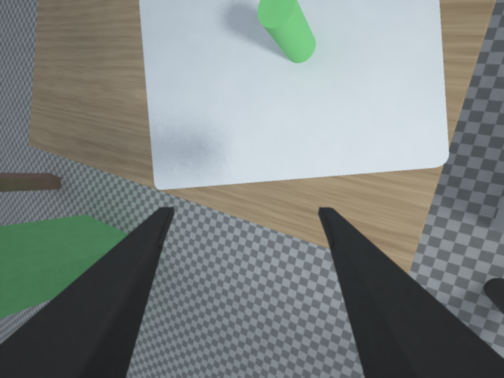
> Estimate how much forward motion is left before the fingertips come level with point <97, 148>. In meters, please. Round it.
About 0.32 m
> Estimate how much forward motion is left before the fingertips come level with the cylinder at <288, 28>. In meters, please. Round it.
About 0.16 m
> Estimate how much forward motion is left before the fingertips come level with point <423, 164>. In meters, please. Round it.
About 0.11 m
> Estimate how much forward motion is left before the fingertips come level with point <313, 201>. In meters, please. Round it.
About 0.13 m
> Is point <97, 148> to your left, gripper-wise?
Yes
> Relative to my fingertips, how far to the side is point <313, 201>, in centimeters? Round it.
Right 8 cm
